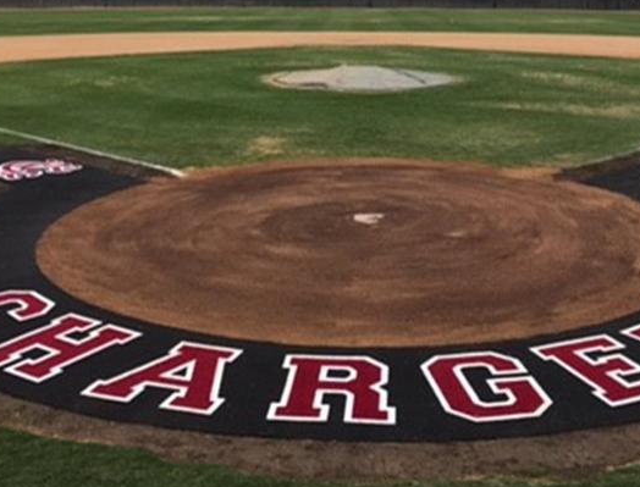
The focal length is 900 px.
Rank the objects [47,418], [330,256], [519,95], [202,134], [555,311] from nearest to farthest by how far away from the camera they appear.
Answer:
[47,418] → [555,311] → [330,256] → [202,134] → [519,95]

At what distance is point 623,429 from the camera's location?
18.9ft

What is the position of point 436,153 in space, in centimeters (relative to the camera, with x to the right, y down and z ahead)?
(190, -147, 1458)

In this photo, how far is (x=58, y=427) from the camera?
5.95 meters

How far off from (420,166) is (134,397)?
7.96 meters

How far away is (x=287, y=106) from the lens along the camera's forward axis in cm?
1942

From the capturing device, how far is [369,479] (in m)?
5.26

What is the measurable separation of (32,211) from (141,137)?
516cm

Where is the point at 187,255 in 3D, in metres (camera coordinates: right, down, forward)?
(-1.35, 0.12, 9.31)

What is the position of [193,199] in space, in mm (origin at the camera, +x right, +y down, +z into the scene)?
(-1600, -561, 11559)

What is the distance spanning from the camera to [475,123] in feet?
57.0

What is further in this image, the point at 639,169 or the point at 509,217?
the point at 639,169

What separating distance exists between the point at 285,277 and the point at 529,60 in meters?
23.6

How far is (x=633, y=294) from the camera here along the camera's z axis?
8.09m

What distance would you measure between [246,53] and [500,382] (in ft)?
88.0

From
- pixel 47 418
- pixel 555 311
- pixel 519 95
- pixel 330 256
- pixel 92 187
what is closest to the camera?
pixel 47 418

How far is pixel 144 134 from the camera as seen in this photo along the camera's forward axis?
16448 mm

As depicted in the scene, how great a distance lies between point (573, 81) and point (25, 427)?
21066mm

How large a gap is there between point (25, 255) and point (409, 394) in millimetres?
4947

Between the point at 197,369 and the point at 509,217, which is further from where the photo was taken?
the point at 509,217

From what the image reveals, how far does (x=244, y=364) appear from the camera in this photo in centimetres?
681

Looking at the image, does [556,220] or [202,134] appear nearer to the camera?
[556,220]

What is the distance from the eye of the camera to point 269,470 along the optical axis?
5373 mm
